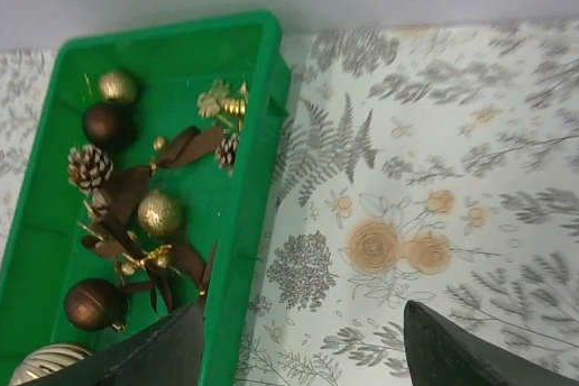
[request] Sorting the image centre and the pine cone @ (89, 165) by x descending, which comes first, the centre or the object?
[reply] The centre
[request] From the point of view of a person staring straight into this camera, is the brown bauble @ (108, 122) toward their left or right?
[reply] Right
